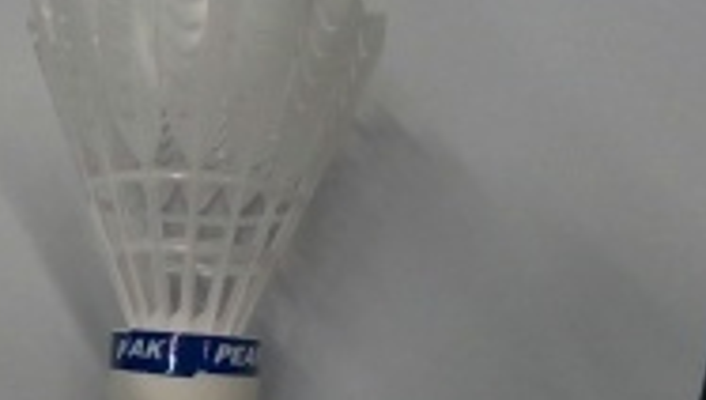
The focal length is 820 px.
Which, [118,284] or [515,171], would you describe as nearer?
[118,284]

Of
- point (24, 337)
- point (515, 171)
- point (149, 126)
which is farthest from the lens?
point (515, 171)

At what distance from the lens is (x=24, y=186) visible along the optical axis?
0.540ft

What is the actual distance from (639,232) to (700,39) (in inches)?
2.00

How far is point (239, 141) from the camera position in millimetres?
126

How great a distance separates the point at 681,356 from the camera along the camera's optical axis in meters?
0.161

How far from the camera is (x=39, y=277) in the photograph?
0.156 metres

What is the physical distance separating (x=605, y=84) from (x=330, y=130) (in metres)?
0.076

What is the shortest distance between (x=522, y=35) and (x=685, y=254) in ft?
0.190

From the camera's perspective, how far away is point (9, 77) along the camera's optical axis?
0.176 m

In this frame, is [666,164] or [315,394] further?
[666,164]

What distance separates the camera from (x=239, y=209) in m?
0.129

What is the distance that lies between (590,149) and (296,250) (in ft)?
0.212

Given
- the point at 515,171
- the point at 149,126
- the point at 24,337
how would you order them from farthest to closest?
the point at 515,171 > the point at 24,337 > the point at 149,126

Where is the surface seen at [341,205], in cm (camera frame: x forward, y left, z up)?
(16.9, 0.3, -0.1)

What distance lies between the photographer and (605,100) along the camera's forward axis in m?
0.185

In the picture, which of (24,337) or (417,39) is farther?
(417,39)

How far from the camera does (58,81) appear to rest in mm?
130

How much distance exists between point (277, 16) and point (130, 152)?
3.1 cm

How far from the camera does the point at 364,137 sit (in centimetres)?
17.7

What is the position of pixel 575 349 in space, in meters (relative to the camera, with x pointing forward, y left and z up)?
(0.159, -0.040, -0.028)

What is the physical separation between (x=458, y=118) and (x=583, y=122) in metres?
0.025

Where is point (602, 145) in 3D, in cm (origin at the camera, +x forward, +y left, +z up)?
(18.0, -5.0, 1.1)
